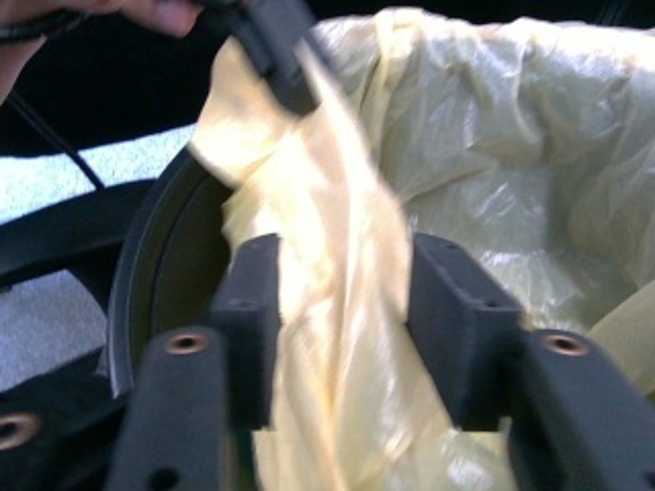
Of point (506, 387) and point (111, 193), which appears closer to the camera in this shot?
point (506, 387)

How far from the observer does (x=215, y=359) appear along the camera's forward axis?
0.070m

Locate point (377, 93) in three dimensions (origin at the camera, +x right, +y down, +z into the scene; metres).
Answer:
(0.025, -0.077, 0.225)

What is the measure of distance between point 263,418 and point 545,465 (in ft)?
0.157

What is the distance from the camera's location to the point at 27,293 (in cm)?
142.3

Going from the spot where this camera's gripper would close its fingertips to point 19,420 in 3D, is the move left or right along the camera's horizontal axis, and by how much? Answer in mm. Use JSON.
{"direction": "left", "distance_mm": 47}

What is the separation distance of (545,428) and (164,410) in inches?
2.14

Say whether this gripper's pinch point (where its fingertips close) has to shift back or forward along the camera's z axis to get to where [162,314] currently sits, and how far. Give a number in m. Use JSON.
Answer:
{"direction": "forward", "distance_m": 0.075}

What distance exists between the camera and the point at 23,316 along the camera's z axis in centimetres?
137.6

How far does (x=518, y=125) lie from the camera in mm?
232

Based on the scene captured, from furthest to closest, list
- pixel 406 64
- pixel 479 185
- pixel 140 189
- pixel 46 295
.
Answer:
pixel 46 295
pixel 140 189
pixel 479 185
pixel 406 64

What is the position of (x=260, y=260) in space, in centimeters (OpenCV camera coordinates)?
(-1.5, 0.3, 10.1)

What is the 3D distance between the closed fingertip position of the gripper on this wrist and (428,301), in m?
0.024

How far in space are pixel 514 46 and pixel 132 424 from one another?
0.233m

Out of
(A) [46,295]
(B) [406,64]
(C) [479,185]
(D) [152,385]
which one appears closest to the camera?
(D) [152,385]

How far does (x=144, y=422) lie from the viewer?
5.7cm

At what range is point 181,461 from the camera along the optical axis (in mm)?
51

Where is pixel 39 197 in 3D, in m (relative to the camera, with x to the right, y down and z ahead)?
(-1.104, -0.185, 1.647)

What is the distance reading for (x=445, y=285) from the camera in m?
0.090

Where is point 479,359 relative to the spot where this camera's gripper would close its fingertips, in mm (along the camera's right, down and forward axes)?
(24, 14, -31)

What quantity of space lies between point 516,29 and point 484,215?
97 mm

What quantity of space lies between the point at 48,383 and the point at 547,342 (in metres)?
0.482

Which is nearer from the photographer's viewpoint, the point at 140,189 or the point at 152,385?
the point at 152,385

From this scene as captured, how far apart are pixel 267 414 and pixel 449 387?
1.40 inches

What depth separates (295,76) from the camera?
0.147m

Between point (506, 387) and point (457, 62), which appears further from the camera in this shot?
point (457, 62)

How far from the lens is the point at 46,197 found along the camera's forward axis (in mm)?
1645
